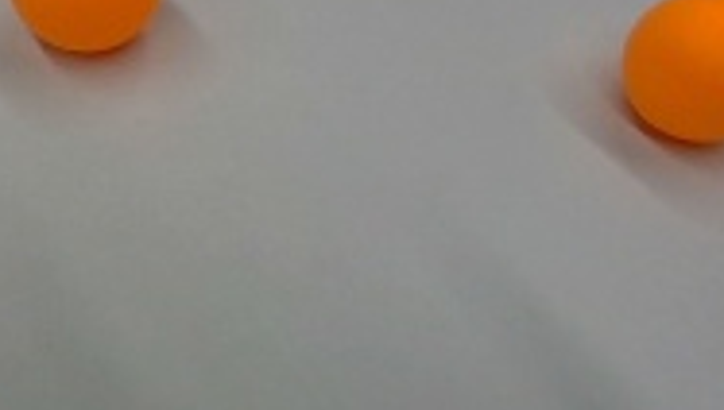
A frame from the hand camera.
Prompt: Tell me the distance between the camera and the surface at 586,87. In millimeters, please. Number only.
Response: 244

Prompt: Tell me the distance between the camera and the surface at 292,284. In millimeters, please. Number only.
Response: 185

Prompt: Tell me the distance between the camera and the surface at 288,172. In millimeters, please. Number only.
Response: 205

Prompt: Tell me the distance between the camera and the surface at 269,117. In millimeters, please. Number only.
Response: 214

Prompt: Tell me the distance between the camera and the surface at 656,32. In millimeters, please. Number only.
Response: 221

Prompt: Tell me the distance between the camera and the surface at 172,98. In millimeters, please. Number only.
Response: 213

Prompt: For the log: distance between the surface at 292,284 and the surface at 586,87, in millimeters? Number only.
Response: 110

